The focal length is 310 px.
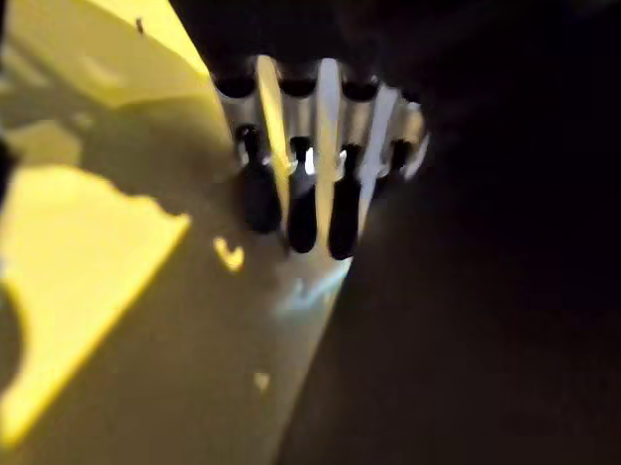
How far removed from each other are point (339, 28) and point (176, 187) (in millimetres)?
33

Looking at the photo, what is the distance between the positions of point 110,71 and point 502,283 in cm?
9.3

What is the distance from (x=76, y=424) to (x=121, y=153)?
0.052m

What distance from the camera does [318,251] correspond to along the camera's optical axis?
8.1 centimetres

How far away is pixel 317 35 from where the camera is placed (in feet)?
0.151

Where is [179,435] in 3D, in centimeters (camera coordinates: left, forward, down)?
(2.2, 5.1, 3.4)

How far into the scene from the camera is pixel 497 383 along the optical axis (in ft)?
0.105

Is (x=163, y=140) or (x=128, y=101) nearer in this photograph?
(x=163, y=140)

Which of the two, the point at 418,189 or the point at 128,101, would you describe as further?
the point at 128,101

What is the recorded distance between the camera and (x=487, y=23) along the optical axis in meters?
0.041

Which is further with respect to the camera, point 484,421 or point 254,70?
point 254,70

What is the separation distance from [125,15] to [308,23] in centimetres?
4.9

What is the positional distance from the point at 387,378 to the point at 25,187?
2.71 inches

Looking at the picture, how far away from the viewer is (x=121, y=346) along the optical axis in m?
0.037

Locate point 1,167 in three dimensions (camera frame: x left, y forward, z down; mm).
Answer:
(53, 54, -11)

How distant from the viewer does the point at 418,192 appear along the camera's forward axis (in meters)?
0.050

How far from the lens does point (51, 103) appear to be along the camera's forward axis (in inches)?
2.40

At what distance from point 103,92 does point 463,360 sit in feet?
0.290

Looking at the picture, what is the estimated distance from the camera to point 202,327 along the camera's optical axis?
4.4 cm

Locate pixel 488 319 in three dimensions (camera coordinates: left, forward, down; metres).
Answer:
(-0.021, 0.036, 0.010)

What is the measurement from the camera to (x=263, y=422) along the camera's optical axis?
4.5 centimetres
